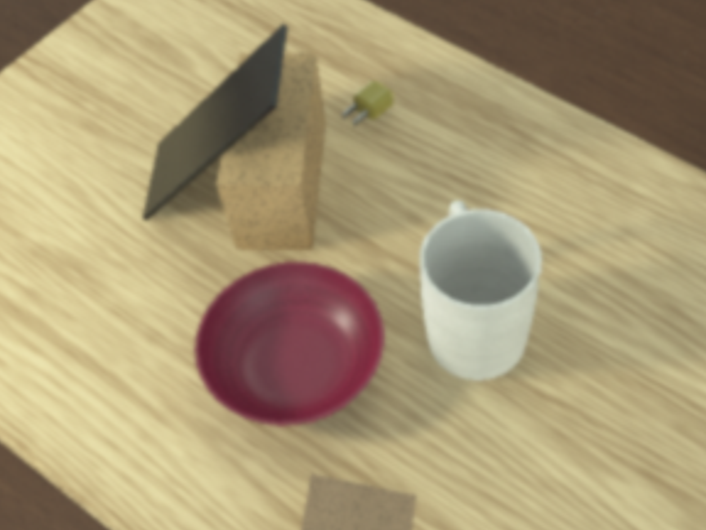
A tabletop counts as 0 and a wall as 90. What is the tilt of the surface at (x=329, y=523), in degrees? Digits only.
16
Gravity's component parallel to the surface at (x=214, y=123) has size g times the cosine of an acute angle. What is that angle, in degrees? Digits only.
43
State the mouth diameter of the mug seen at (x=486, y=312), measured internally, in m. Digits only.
0.075
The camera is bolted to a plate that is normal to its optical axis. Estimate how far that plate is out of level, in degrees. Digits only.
35
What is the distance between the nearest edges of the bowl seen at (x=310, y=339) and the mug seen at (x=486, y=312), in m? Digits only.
0.029
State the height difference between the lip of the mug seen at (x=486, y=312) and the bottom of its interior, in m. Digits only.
0.099
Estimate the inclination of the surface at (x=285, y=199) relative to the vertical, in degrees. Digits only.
0
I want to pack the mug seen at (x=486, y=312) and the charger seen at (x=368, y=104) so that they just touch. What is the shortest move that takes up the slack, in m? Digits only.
0.158
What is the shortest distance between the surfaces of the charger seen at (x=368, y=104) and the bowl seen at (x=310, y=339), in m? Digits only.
0.160
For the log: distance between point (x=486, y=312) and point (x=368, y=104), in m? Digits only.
0.281
